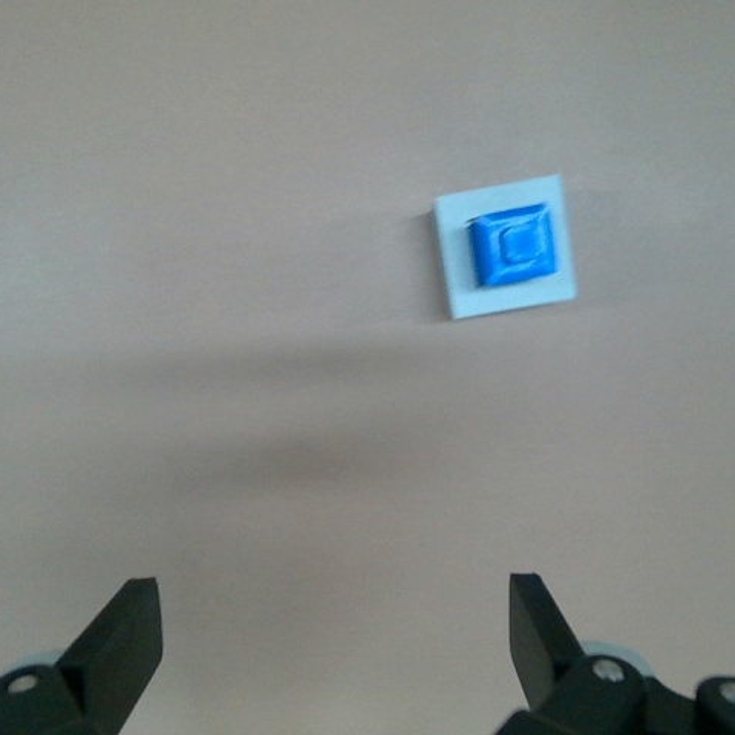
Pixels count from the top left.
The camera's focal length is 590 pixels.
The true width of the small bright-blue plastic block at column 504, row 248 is 91 mm.
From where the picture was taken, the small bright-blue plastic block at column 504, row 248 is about 413 mm away.
